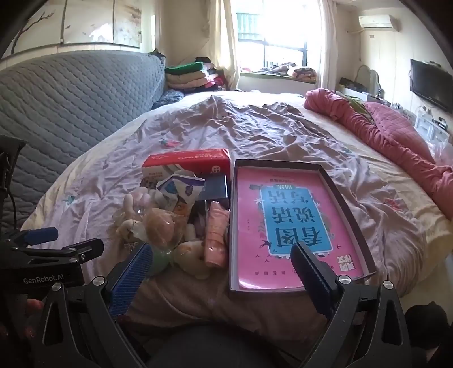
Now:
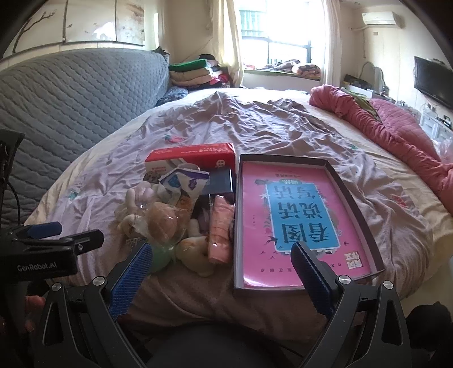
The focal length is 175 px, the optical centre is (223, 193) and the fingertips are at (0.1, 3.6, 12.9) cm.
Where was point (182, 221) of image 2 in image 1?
[179, 227]
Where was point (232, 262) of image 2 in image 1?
[228, 265]
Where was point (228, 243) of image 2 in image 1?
[223, 247]
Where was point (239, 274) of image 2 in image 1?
[234, 277]
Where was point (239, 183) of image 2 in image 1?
[234, 188]
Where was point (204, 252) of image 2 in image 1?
[201, 256]
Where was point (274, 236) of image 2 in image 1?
[268, 240]
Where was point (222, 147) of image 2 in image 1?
[218, 153]
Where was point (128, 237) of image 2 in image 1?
[127, 241]
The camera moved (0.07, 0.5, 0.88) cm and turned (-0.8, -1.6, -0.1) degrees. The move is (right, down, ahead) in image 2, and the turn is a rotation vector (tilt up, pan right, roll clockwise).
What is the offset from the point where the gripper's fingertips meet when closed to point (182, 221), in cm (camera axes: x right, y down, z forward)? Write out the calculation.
Same point in image 1: (179, 227)
Lens distortion: small
Corrected for the turn = (179, 227) rotated by (0.8, 1.6, 0.1) degrees = (184, 224)
Shift in y = 224 - 221 = 3 px, too small to triangulate
Depth by eye ≈ 22.6 cm
Right of the camera ≈ -5.5 cm
Down from the camera ≈ 3.7 cm
From the fingertips = (right, down, depth) - fingertips = (-5.5, 3.7, 22.6) - (0.1, 3.6, 12.9) = (-5.6, 0.1, 9.7) cm
Between the fingers? no
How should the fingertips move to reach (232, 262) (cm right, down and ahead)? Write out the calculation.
Same point in image 1: (228, 265)
Lens distortion: small
Corrected for the turn = (228, 265) rotated by (0.8, 1.6, 0.1) degrees = (233, 262)
Shift in x = 233 - 232 = 1 px, too small to triangulate
Depth by eye ≈ 22.1 cm
Right of the camera ≈ 1.3 cm
Down from the camera ≈ 9.2 cm
From the fingertips = (right, down, depth) - fingertips = (1.3, 9.2, 22.1) - (0.1, 3.6, 12.9) = (1.2, 5.6, 9.2) cm
Between the fingers? no
